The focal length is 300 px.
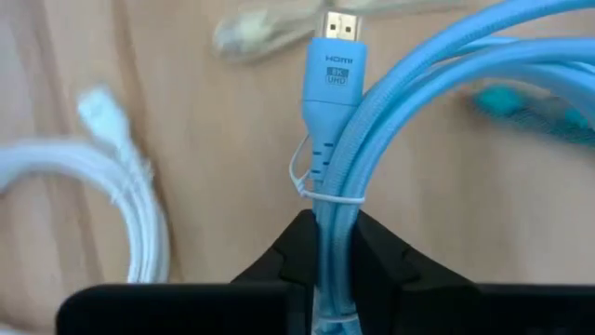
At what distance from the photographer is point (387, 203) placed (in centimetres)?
16.8

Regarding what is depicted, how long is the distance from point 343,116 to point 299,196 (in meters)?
0.09

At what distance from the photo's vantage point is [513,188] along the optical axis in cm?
16.5

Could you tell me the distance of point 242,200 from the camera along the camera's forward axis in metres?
0.17

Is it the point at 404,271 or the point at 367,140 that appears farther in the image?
the point at 367,140

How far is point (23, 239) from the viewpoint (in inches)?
6.85

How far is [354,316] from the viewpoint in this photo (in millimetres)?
88

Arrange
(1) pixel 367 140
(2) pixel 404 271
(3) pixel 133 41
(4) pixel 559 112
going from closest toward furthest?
(2) pixel 404 271, (1) pixel 367 140, (4) pixel 559 112, (3) pixel 133 41

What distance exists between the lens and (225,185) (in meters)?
0.17

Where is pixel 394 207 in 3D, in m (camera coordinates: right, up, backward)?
(0.053, -0.021, -0.168)

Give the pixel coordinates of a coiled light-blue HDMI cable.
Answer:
(336,140)

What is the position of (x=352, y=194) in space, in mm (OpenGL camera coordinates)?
(15, -7, -85)

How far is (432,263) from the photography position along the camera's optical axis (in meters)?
0.07

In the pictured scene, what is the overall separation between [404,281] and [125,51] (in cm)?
19.1

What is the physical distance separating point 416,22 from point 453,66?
10.0 cm

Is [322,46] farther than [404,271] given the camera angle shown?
Yes

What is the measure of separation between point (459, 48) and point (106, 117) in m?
0.17

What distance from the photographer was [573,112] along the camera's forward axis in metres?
0.15
